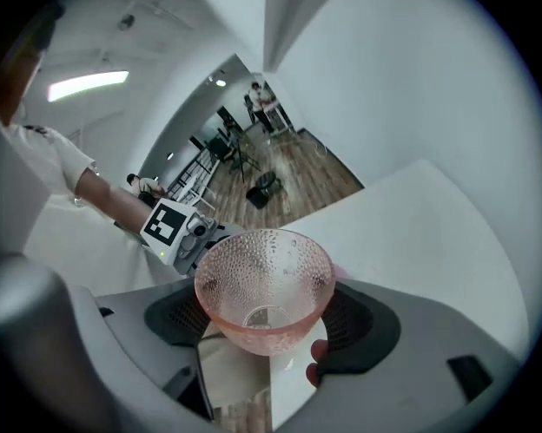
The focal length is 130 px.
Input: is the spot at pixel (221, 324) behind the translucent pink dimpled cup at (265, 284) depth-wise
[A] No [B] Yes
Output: A
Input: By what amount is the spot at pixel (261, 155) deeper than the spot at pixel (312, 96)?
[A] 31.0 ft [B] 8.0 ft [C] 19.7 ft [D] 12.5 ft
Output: B
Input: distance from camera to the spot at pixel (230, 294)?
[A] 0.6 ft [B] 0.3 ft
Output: B
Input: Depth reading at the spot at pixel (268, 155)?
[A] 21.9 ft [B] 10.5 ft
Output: B
